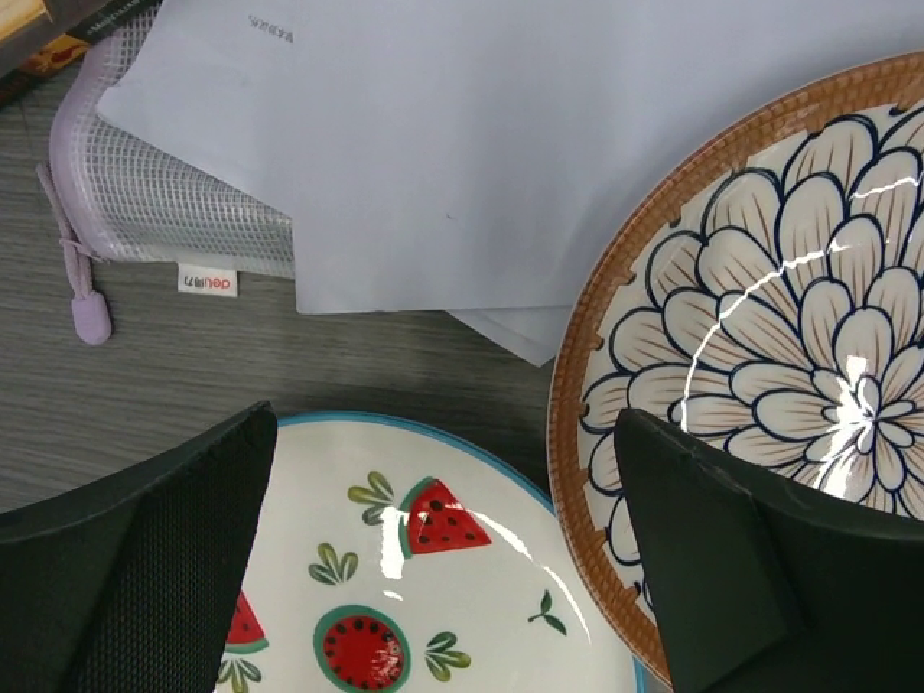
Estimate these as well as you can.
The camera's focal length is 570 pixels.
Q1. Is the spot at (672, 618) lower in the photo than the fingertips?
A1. Yes.

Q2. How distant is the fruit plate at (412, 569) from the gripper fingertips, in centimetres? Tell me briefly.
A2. The fruit plate at (412, 569) sits 9.5 centimetres from the gripper's fingertips.

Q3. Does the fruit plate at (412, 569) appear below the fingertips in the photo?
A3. Yes.

